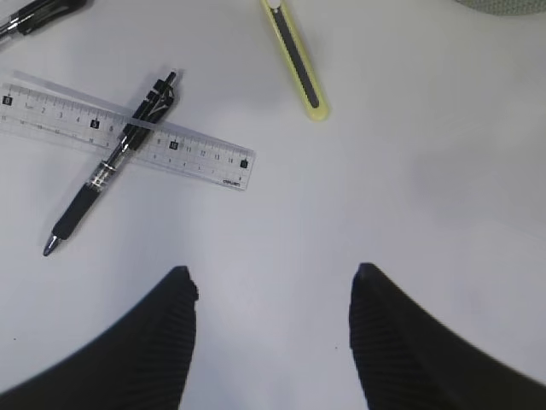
**Question:** I need to center on the yellow utility knife at <294, 55>. Shift left or right?
**Answer:** Relative to the end effector, the yellow utility knife at <294, 55> falls on the right.

**Question:** Sideways move to line up with the pen at <154, 107>, please.
**Answer:** The arm's lateral step to align the jaws with the pen at <154, 107> is 73 millimeters to the left.

**Question:** How far ahead along the tool axis is the pen at <154, 107> from the TCP?
**Answer:** Along the tool axis, the pen at <154, 107> sits beyond the tool tip by 177 millimeters.

**Question:** Up or down from the gripper's aim in the wrist cam: how far to the yellow utility knife at <294, 55>?
**Answer:** From the hand camera's perspective, the yellow utility knife at <294, 55> is offset from the gripper centerline by 38 millimeters up.

**Question:** The ruler at <32, 114> sits on which side of the fingers, left or right?
**Answer:** To center on the ruler at <32, 114>, the arm must translate left.

**Question:** Would a 70 millimeters advance of the TCP along its approach vector fall short of the ruler at <32, 114>?
**Answer:** Yes

